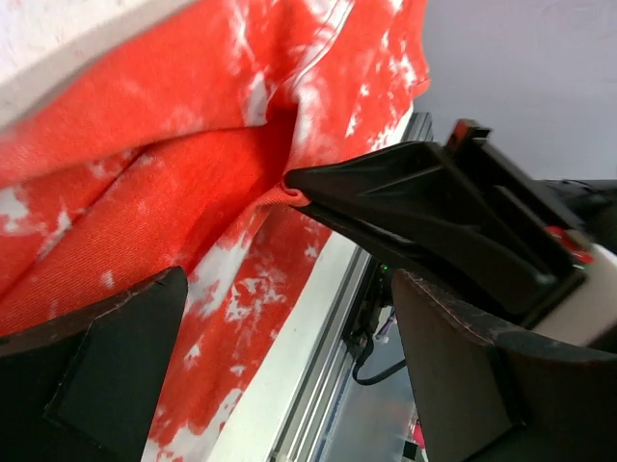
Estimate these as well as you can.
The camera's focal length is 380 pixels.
Q1. Not the pixel distance, the real one: how far is pixel (341, 42) from pixel (474, 30) in m?
A1. 0.362 m.

Q2. What distance separates pixel (498, 267) from the camera in m?
A2. 0.155 m.

Q3. Say which is nearer to the lens: pixel (616, 308) or pixel (474, 30).
A3. Pixel (616, 308).

Q4. How far is pixel (339, 407) from pixel (263, 112) in m?
A4. 0.344 m.

Q5. how about pixel (341, 42), is it farther than 0.1 m from the camera
(yes/no)
A5. Yes.

Q6. What's the camera's distance to pixel (263, 112) in m?
A6. 0.201 m.

